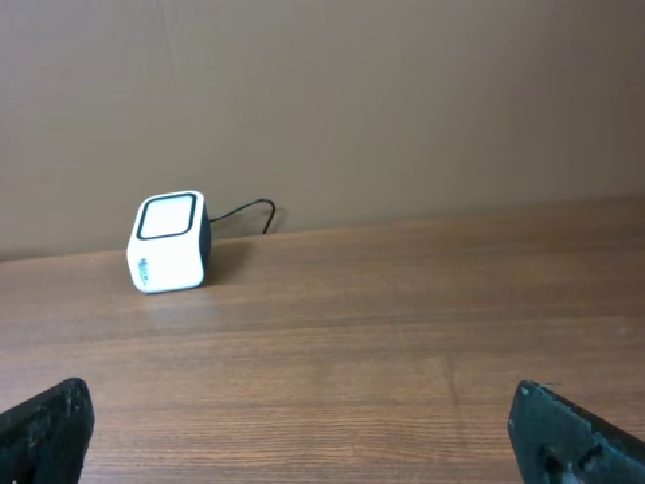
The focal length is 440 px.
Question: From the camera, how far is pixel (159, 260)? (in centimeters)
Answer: 50.6

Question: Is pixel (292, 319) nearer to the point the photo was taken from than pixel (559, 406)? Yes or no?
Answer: no

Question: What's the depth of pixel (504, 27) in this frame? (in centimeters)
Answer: 52.7

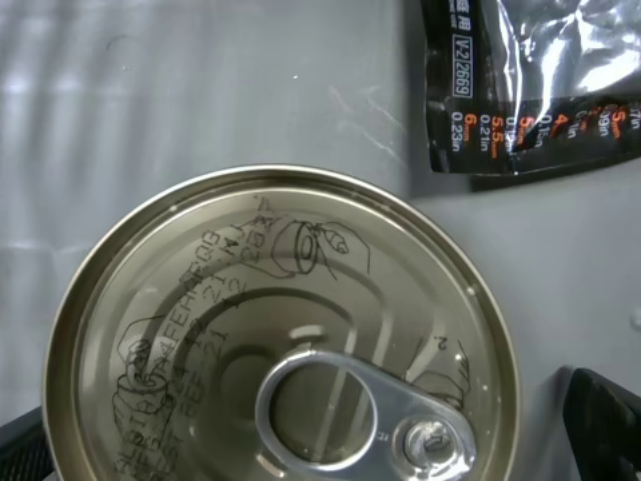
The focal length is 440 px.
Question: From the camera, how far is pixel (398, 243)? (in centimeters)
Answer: 6.6

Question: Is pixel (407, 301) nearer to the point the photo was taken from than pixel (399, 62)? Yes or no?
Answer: yes

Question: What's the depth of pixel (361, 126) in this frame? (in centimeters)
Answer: 9.7

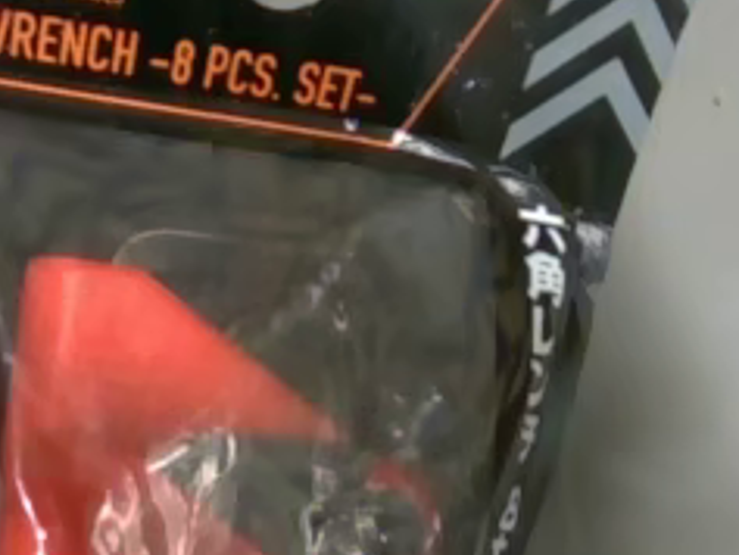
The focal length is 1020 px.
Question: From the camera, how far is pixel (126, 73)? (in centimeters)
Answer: 9.4

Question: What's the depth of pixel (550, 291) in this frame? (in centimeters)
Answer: 10.5

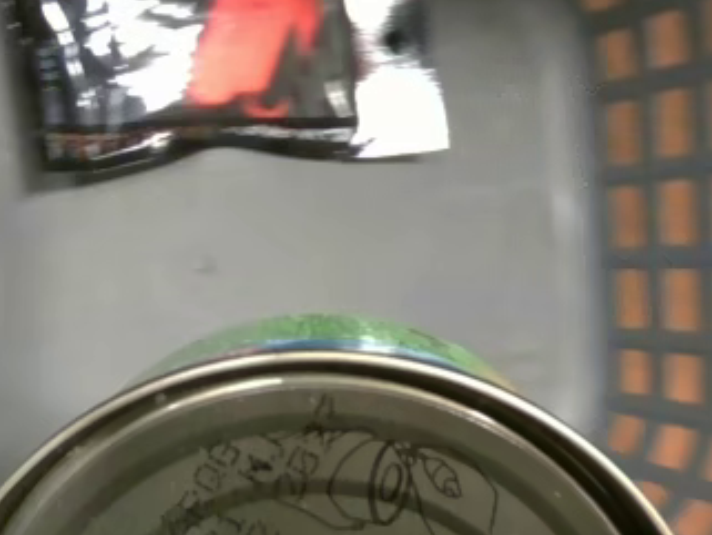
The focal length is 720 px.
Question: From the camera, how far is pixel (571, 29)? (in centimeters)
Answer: 31.9

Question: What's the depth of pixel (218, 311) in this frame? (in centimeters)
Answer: 24.6

